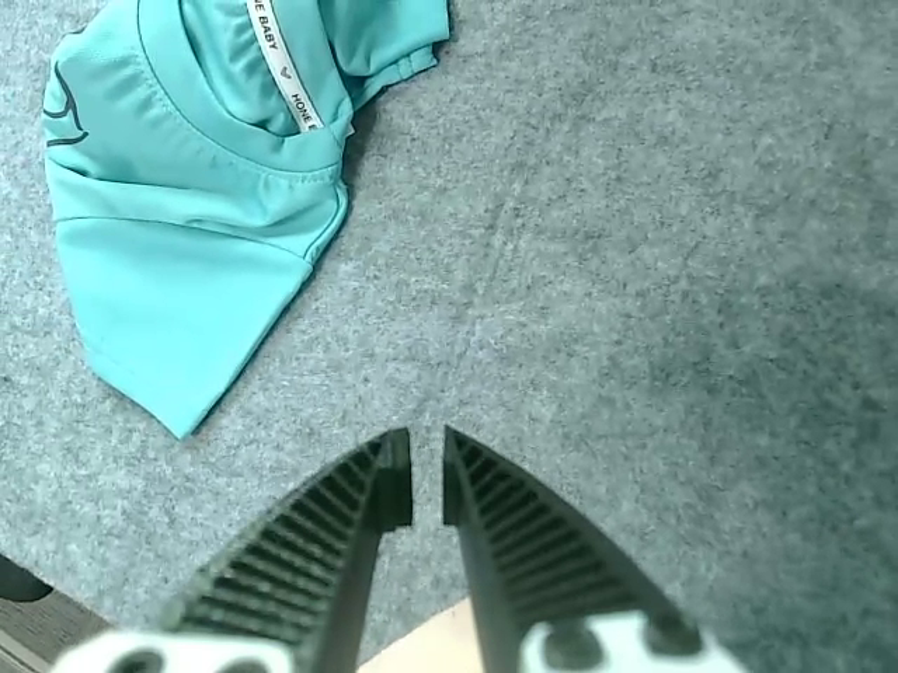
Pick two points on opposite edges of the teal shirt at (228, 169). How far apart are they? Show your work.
Actual size ≈ 13.9 cm
Edges: (51, 67), (336, 232)
Apparent size = √((336 - 51)² + (232 - 67)²) = 329 px
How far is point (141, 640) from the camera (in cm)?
7.5
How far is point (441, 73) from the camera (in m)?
0.30
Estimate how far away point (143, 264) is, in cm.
31.0
